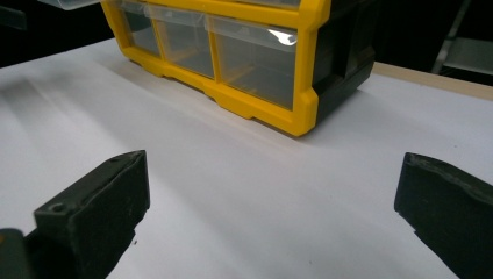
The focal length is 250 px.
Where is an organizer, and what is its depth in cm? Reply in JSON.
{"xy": [274, 55], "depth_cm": 23.4}
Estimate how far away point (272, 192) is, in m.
0.210
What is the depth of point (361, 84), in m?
0.307
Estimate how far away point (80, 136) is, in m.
0.289
